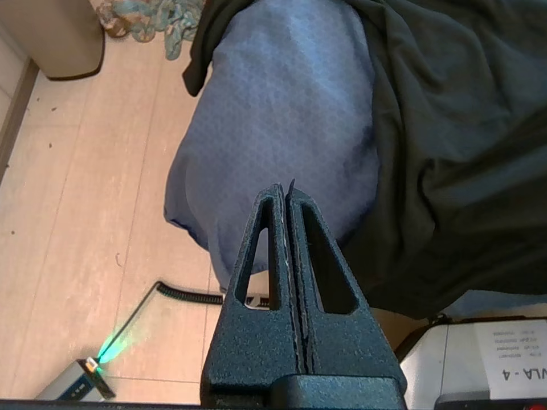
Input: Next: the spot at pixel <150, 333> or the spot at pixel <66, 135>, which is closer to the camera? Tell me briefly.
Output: It's the spot at pixel <150, 333>.
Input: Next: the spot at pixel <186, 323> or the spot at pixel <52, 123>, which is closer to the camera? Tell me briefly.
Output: It's the spot at pixel <186, 323>.
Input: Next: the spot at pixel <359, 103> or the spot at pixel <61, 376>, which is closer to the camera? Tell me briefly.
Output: It's the spot at pixel <359, 103>.
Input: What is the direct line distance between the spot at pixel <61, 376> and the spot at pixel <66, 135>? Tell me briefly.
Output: I get 71.1 centimeters.
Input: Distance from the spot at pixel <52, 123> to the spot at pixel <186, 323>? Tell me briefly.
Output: Estimated: 79.8 centimeters.
